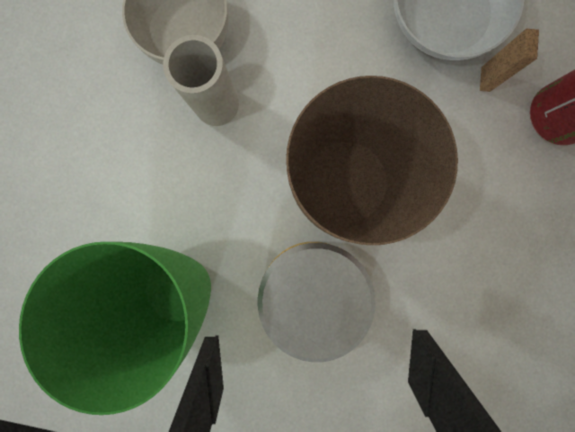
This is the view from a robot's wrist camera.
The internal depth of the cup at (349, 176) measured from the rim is 8 centimetres.
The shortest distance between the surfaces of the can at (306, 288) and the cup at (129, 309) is 3 centimetres.
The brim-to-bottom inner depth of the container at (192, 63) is 6 centimetres.
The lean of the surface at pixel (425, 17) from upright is 90°.
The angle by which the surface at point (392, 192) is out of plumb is 21°.
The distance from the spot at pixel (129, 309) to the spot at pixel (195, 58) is 19 centimetres.
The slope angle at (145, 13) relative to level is 60°.
